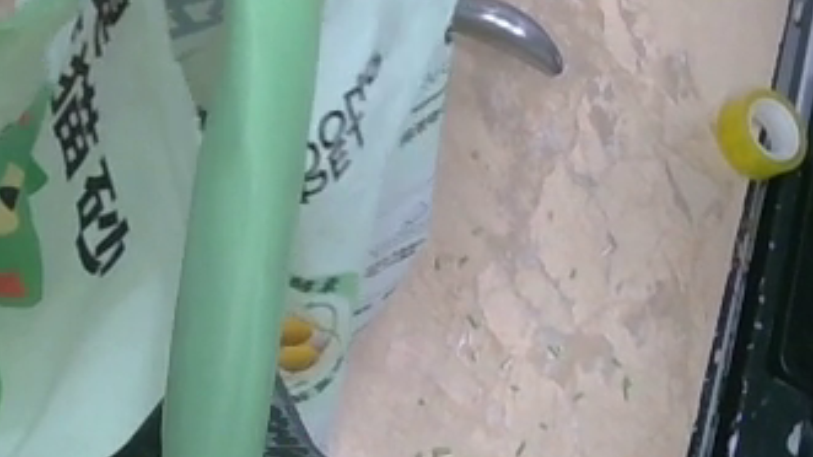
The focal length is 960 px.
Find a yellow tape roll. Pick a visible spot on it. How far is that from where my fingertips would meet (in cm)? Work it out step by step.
Where the fingertips would meet: pixel (229, 388), depth: about 14.8 cm
Yellow tape roll: pixel (757, 126), depth: about 53.4 cm
Forward = object depth - fingertip depth = 53.4 - 14.8 = 38.6 cm
Right of the fingertips: about 27.5 cm
Down from the fingertips: about -8.1 cm
Distance = sqrt(forward^2 + right^2 + down^2) = sqrt(38.6^2 + 27.5^2 + (-8.1)^2) = 48.1 cm
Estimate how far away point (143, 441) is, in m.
0.109
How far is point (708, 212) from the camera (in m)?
0.504
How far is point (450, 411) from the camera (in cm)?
41.9
